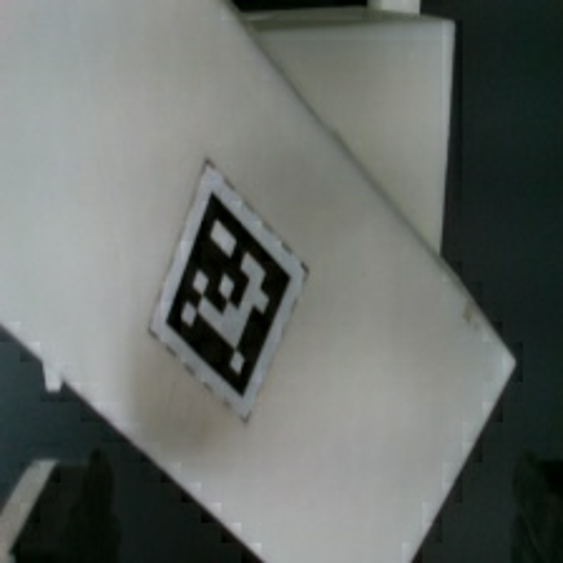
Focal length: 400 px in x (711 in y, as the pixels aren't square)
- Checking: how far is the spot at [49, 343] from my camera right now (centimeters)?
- 8.6 centimeters.
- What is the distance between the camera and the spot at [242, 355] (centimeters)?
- 8.9 centimeters.
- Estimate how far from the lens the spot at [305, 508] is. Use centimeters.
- 9.8 centimeters.
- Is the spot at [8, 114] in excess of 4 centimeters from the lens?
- Yes.
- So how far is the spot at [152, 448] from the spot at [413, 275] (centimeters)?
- 6.4 centimeters.
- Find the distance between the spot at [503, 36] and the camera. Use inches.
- 8.9 inches.
